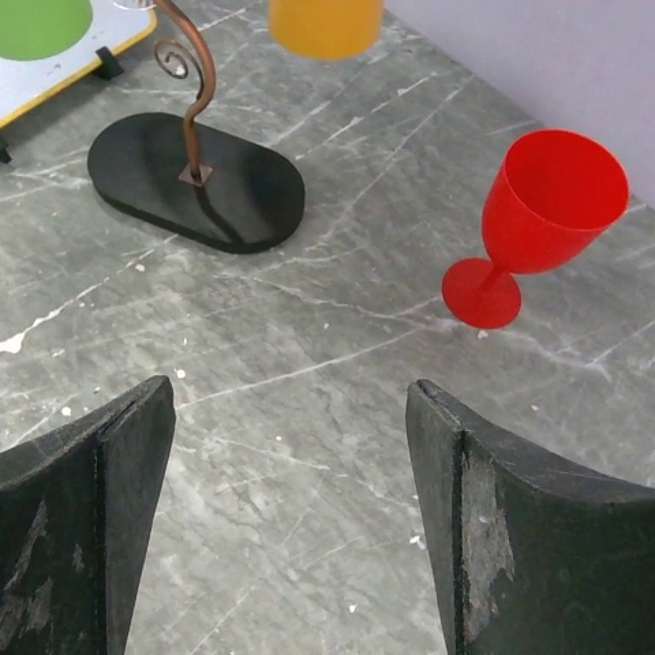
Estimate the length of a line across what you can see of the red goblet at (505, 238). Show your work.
Physical size ≈ 18.2 cm
Edges: (444, 299), (601, 146)
Size in pixels = √((601 − 444)² + (299 − 146)²) = 219 px
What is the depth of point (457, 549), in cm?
10.2
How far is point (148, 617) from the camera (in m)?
0.37
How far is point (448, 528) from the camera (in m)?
0.11
